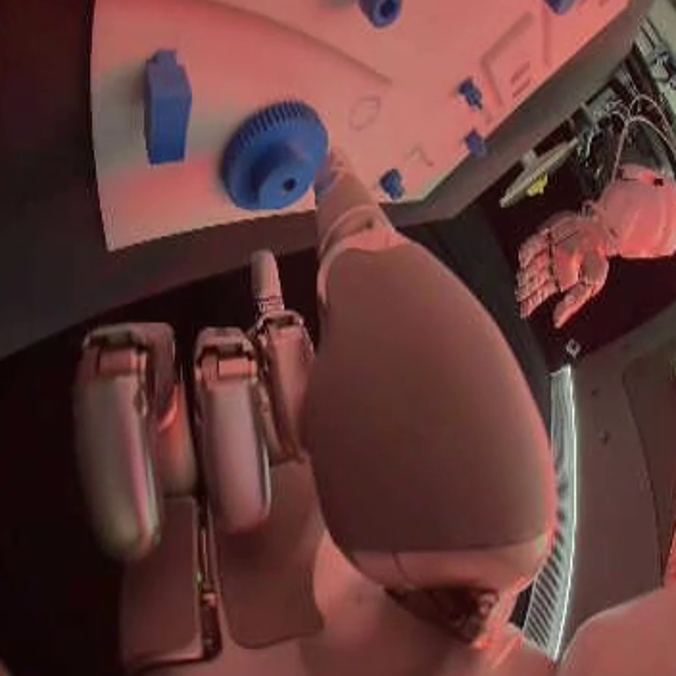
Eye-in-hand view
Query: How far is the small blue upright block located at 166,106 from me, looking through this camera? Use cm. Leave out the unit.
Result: 5.0
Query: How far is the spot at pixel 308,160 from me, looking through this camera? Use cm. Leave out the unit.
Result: 12.0
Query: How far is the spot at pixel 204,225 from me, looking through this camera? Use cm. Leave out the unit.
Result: 14.5
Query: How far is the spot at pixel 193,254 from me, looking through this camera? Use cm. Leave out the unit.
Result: 17.6
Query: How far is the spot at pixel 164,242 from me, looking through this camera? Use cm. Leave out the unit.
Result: 14.4
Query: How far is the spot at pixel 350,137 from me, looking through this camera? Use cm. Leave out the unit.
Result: 15.1
